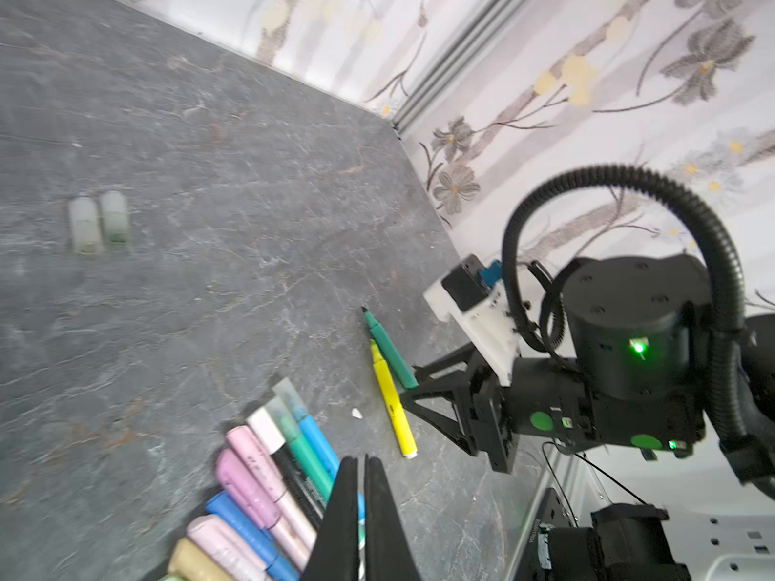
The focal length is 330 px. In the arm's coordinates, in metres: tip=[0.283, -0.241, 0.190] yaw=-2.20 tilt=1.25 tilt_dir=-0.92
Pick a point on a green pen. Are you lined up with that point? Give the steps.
Green pen: at (299, 445)
Spot straight below the gripper: (167, 523)
Offset right in the image: about 0.078 m
Offset up in the image: about 0.051 m
Image right, in the arm's axes = (cos(yaw), sin(yaw)) = (cos(-2.20), sin(-2.20)) = (-0.589, -0.808)
Image up, in the arm's axes = (-sin(yaw), cos(yaw)) = (0.808, -0.589)
Move = offset right * image right + offset up * image up = 0.078 * (-0.589, -0.808) + 0.051 * (0.808, -0.589) = (-0.005, -0.093) m
Goal = tip + move = (0.283, -0.241) + (-0.005, -0.093) = (0.278, -0.334) m
Distance to move = sqrt((-0.005)^2 + (-0.093)^2) = 0.093 m
Lined up (within 0.02 m)? 0.093 >= 0.02, so no
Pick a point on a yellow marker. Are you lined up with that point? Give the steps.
Yellow marker: at (397, 413)
Spot straight below the gripper: (167, 523)
Offset right in the image: about 0.192 m
Offset up in the image: about 0.098 m
Image right, in the arm's axes = (cos(yaw), sin(yaw)) = (cos(-2.20), sin(-2.20)) = (-0.589, -0.808)
Image up, in the arm's axes = (-sin(yaw), cos(yaw)) = (0.808, -0.589)
Move = offset right * image right + offset up * image up = 0.192 * (-0.589, -0.808) + 0.098 * (0.808, -0.589) = (-0.034, -0.213) m
Goal = tip + move = (0.283, -0.241) + (-0.034, -0.213) = (0.249, -0.454) m
Distance to move = sqrt((-0.034)^2 + (-0.213)^2) = 0.216 m
Lined up (within 0.02 m)? 0.216 >= 0.02, so no
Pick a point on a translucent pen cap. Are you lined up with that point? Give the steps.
Translucent pen cap: at (282, 388)
Spot straight below the gripper: (167, 523)
Offset right in the image: about 0.057 m
Offset up in the image: about 0.090 m
Image right, in the arm's axes = (cos(yaw), sin(yaw)) = (cos(-2.20), sin(-2.20)) = (-0.589, -0.808)
Image up, in the arm's axes = (-sin(yaw), cos(yaw)) = (0.808, -0.589)
Move = offset right * image right + offset up * image up = 0.057 * (-0.589, -0.808) + 0.090 * (0.808, -0.589) = (0.039, -0.099) m
Goal = tip + move = (0.283, -0.241) + (0.039, -0.099) = (0.322, -0.340) m
Distance to move = sqrt(0.039^2 + (-0.099)^2) = 0.106 m
Lined up (within 0.02 m)? 0.106 >= 0.02, so no
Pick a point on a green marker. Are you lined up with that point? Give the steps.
Green marker: at (377, 331)
Spot straight below the gripper: (167, 523)
Offset right in the image: about 0.166 m
Offset up in the image: about 0.181 m
Image right, in the arm's axes = (cos(yaw), sin(yaw)) = (cos(-2.20), sin(-2.20)) = (-0.589, -0.808)
Image up, in the arm's axes = (-sin(yaw), cos(yaw)) = (0.808, -0.589)
Move = offset right * image right + offset up * image up = 0.166 * (-0.589, -0.808) + 0.181 * (0.808, -0.589) = (0.048, -0.241) m
Goal = tip + move = (0.283, -0.241) + (0.048, -0.241) = (0.331, -0.482) m
Distance to move = sqrt(0.048^2 + (-0.241)^2) = 0.246 m
Lined up (within 0.02 m)? 0.246 >= 0.02, so no
